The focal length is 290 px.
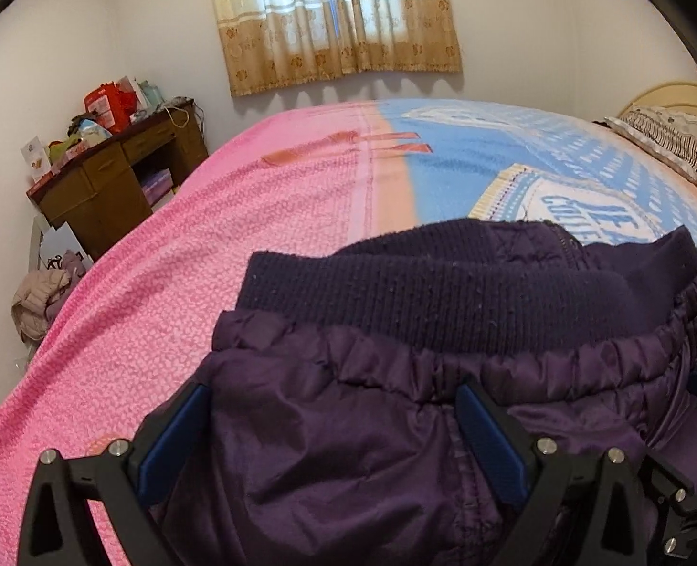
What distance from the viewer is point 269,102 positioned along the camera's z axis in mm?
1603

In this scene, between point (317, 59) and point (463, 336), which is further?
point (317, 59)

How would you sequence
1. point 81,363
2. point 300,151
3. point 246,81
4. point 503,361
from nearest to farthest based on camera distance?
point 503,361
point 81,363
point 300,151
point 246,81

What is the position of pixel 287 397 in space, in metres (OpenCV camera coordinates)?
(-0.021, 0.039, 0.092)

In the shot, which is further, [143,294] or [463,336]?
[143,294]

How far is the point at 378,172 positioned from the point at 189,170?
5.546 feet

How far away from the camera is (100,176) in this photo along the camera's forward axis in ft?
2.822

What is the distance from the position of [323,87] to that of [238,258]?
5.867ft

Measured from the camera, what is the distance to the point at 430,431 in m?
0.092

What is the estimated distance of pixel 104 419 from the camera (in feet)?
0.407

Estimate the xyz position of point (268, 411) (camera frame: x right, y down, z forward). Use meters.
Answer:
(-0.027, 0.044, 0.091)

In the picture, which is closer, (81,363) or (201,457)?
(201,457)

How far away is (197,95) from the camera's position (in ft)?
4.945

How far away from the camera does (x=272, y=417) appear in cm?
9.0

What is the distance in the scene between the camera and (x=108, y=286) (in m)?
0.231

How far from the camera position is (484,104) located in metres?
0.840

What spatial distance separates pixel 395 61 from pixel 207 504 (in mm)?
1941

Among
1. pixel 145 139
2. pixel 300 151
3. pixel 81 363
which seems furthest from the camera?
pixel 145 139

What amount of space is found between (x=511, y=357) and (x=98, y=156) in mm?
1465

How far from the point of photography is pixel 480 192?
11.71 inches

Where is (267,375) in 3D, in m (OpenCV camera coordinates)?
(-0.029, 0.033, 0.099)

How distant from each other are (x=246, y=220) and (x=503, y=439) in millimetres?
282

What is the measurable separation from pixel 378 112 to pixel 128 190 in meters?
1.156
